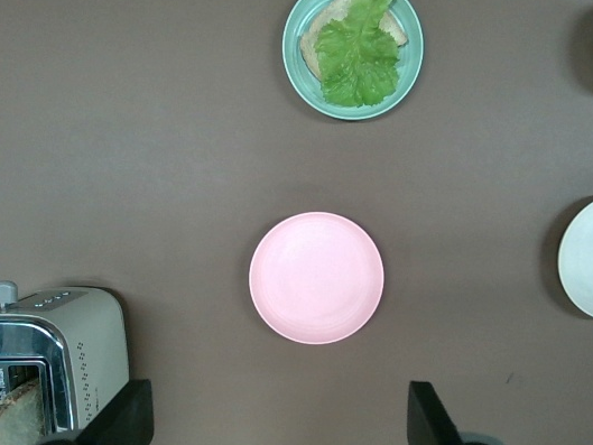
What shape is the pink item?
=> Round
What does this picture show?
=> A top-down view of a greyish-brown surface with a pink plate, a green plate holding bread and lettuce, a partly visible white round item, and a toaster with bread in it, with dark gripper fingers at the bottom edge.
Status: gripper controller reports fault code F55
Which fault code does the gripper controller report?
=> F55
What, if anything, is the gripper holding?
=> Nothing
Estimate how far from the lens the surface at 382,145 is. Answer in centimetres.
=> 64.8cm
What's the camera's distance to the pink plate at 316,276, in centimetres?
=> 65.4cm
